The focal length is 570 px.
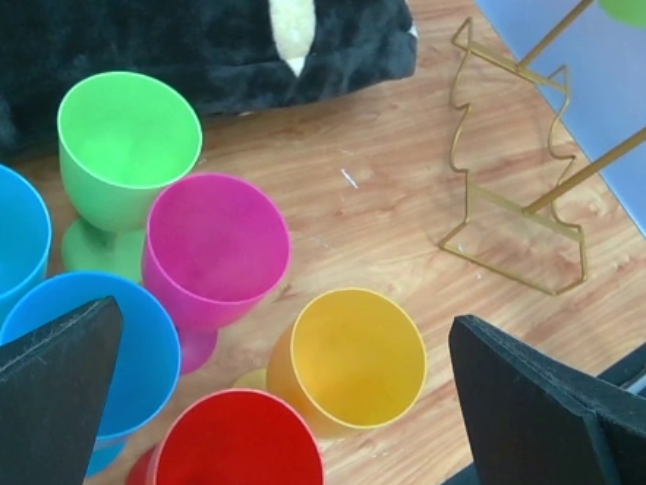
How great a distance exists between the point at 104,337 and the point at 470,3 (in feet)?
2.817

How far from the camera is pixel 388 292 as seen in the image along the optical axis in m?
0.558

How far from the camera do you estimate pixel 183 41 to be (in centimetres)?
39.4

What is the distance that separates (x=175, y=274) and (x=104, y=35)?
6.52 inches

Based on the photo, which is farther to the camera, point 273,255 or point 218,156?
point 218,156

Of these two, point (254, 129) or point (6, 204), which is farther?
point (254, 129)

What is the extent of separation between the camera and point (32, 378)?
0.316 feet

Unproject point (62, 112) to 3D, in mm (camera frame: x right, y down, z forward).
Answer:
(-148, -74, 316)

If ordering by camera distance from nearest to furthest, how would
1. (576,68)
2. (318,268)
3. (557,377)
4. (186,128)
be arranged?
(557,377), (186,128), (318,268), (576,68)

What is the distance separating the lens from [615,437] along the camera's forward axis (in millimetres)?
78

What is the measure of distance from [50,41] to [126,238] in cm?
17.6

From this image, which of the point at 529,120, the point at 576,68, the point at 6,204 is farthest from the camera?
the point at 576,68

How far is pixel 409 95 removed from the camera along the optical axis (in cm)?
70.6

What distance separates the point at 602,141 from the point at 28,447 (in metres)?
0.909

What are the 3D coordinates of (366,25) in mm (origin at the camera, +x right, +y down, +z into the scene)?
(35, -174, 463)

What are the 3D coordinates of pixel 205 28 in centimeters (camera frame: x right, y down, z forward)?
(-8.2, -15.0, 39.7)

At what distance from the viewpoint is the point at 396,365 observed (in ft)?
1.174

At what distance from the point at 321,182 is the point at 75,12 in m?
0.298

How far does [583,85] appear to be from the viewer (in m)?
0.857

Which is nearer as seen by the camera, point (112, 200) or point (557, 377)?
point (557, 377)

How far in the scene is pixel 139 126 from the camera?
0.379 meters

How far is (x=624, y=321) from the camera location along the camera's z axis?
2.215 ft

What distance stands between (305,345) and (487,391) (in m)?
0.277
